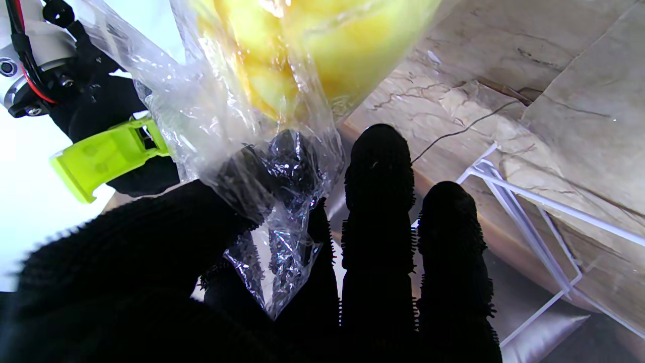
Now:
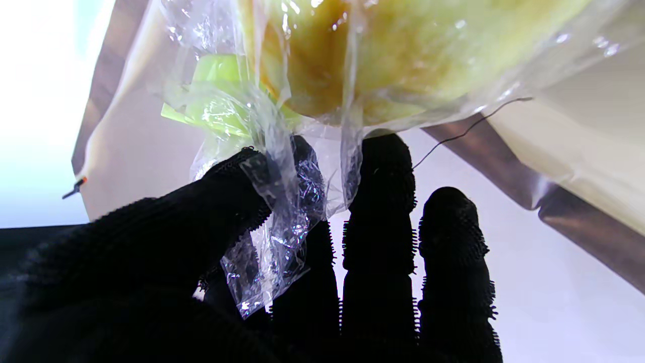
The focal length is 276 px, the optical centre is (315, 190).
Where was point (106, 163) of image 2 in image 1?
hidden
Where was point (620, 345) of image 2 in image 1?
out of view
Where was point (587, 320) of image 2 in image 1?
out of view
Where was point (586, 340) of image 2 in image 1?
out of view
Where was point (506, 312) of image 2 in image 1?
out of view
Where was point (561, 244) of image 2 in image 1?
out of view
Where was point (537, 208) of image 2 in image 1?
out of view
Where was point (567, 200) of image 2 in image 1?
out of view
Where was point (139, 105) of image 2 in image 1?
hidden
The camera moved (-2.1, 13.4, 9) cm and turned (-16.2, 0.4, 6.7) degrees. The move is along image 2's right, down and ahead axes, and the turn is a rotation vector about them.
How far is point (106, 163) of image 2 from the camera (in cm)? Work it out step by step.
Match in image 1: hidden, so can't triangulate
Depth by eye ≈ 90.2 cm
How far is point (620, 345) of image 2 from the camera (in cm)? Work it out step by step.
Match in image 1: out of view, so can't triangulate
Depth by eye ≈ 32.0 cm
